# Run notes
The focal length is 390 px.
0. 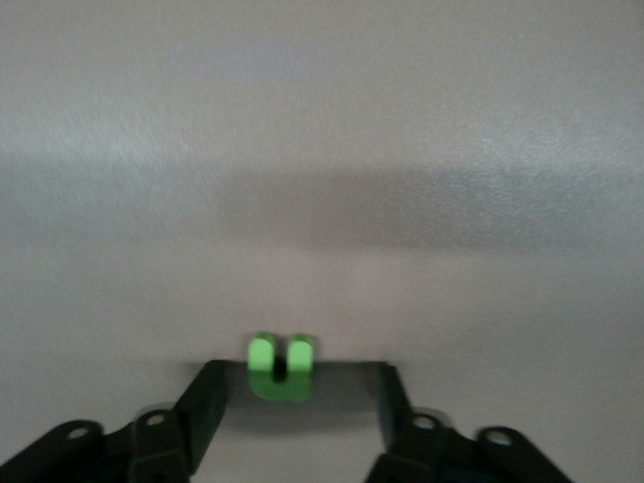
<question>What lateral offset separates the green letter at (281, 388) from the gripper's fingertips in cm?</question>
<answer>left by 0.6</answer>
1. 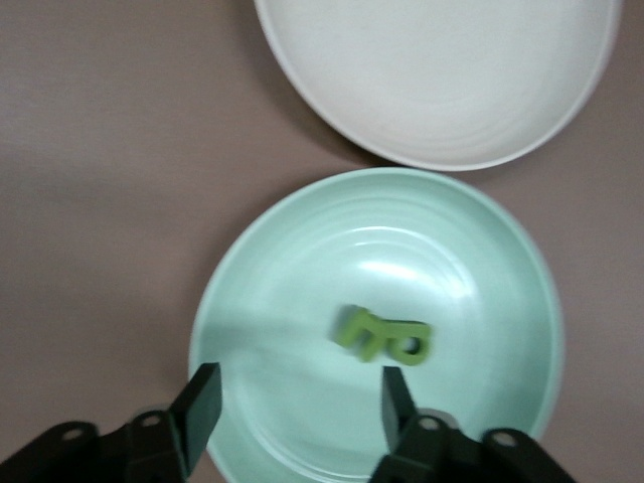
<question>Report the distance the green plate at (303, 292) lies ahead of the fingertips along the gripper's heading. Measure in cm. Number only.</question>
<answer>5.3</answer>
